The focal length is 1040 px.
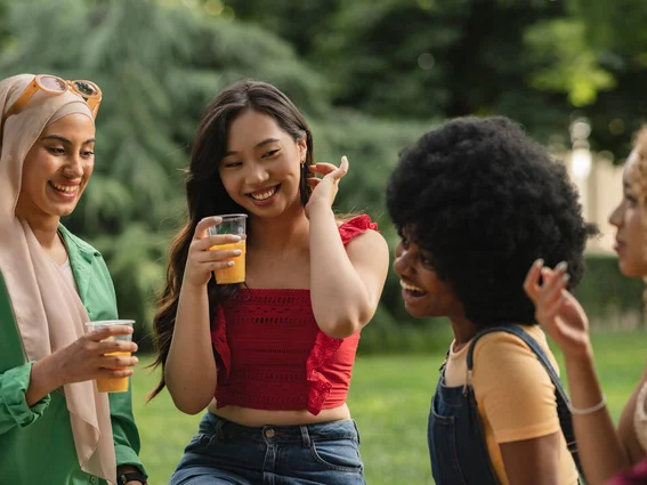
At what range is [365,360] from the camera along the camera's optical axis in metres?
16.0

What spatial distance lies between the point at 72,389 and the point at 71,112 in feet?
3.21

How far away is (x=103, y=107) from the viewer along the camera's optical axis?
16033mm

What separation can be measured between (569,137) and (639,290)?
370 centimetres

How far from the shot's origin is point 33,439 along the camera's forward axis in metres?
3.53

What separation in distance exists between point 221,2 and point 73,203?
2145 cm

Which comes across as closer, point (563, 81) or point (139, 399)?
point (139, 399)

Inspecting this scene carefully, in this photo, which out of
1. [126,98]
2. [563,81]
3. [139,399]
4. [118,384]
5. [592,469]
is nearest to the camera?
[592,469]

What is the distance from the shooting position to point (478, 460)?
2918mm

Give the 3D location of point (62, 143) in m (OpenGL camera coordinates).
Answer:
(-0.93, 0.35, -3.68)

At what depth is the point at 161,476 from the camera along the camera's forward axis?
7.55m

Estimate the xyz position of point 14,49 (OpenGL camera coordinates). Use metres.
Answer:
(-5.19, 3.24, -17.43)

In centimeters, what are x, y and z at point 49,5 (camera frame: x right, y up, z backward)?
(-441, 382, -1671)

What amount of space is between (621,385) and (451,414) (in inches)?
380

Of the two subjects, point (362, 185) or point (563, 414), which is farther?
point (362, 185)

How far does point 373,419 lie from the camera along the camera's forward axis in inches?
391

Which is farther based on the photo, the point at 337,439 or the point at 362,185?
the point at 362,185

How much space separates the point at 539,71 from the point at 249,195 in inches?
745

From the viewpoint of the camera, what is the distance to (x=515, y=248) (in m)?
2.93

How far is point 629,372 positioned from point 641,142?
1112cm

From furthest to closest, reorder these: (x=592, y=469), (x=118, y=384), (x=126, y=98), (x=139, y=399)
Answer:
1. (x=126, y=98)
2. (x=139, y=399)
3. (x=118, y=384)
4. (x=592, y=469)

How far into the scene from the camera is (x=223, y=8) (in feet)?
80.9

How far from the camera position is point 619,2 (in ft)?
55.1
